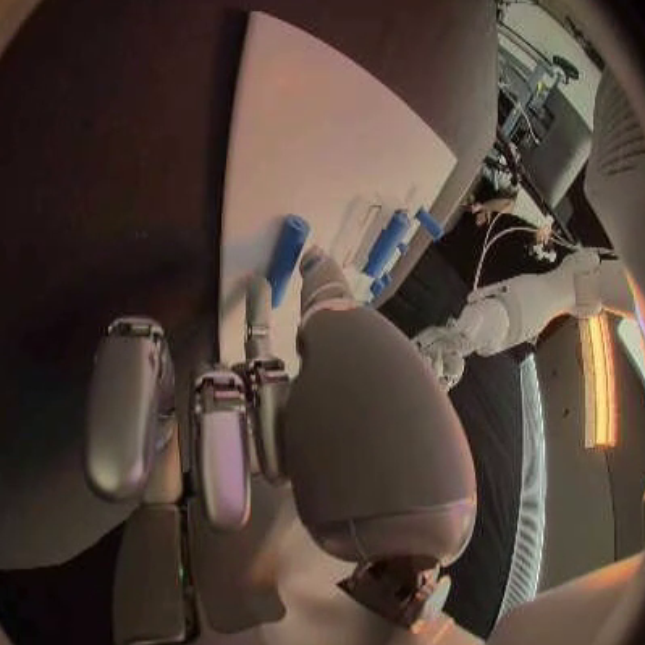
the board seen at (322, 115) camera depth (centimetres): 9.0
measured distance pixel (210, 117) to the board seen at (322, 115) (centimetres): 5.4
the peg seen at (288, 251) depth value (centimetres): 11.4
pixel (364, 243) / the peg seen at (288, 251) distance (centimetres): 10.2
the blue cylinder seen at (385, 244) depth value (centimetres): 20.4
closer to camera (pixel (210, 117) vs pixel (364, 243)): pixel (210, 117)
